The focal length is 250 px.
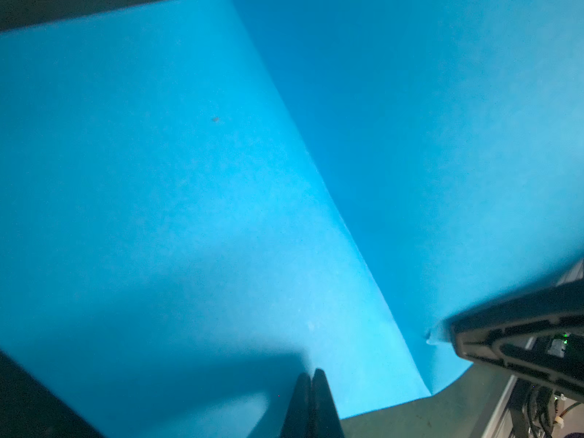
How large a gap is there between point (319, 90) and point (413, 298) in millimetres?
84

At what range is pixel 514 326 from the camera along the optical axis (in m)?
0.08

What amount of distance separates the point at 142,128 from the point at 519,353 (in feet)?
0.46

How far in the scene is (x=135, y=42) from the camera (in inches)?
2.63

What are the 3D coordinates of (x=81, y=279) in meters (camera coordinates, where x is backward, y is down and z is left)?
(-0.064, 0.014, 0.051)

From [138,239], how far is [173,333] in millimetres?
27

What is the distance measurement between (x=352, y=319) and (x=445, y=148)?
0.07 m

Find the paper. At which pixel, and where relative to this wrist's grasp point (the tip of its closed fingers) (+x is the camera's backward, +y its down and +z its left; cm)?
[192,190], offset (2.2, -6.1, 3.5)

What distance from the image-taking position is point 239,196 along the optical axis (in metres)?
0.07

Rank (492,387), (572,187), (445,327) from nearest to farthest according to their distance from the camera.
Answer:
(572,187) → (445,327) → (492,387)

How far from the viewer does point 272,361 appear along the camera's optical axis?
3.42 inches

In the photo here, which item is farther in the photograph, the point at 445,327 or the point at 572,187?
the point at 445,327

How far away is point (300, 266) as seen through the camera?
87 millimetres

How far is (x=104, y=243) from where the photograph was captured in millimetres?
65

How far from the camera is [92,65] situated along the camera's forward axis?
0.06 meters

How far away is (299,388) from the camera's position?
3.06 inches

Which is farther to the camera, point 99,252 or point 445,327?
point 445,327

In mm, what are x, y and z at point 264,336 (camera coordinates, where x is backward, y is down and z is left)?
(-85, 38, 9)
